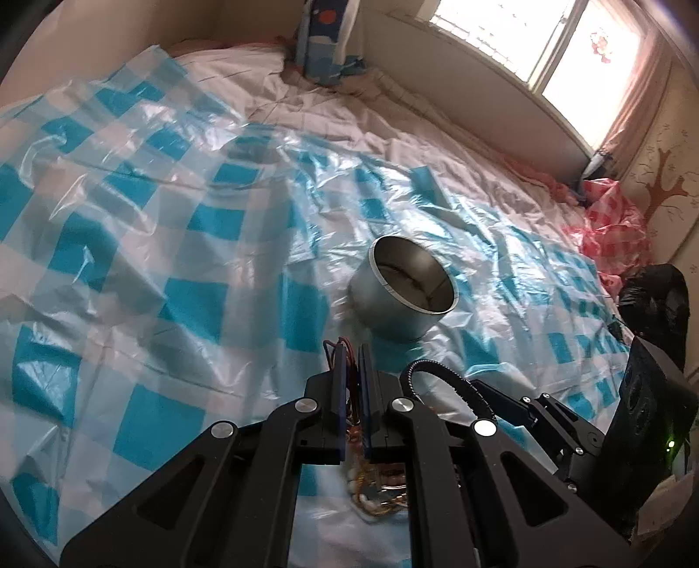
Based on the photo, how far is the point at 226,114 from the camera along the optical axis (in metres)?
0.386

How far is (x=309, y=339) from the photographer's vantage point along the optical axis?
0.205 m

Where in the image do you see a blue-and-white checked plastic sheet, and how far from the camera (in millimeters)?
[174,244], 210 millimeters

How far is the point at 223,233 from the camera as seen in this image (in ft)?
0.802

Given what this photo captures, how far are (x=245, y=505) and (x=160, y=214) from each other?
26.9 centimetres

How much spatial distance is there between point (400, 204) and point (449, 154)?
44.0cm

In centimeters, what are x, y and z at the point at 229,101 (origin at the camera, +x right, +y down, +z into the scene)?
(-23.5, -36.4, 40.5)

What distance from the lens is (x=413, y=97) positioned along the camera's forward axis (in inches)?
32.21

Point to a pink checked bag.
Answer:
[612, 227]

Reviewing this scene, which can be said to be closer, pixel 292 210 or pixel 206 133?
pixel 292 210

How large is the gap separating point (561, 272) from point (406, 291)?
1.890 ft

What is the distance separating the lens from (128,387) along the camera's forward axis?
12.6cm

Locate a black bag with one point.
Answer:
[655, 297]

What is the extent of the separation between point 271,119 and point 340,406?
571 millimetres

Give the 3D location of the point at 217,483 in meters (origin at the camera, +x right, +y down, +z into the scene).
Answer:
(-0.029, 0.045, 0.043)

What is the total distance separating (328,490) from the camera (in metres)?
0.137

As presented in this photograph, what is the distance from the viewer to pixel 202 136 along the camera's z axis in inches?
12.50

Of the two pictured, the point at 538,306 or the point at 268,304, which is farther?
the point at 538,306

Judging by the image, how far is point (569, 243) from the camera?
0.737 metres

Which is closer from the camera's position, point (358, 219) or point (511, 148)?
point (358, 219)
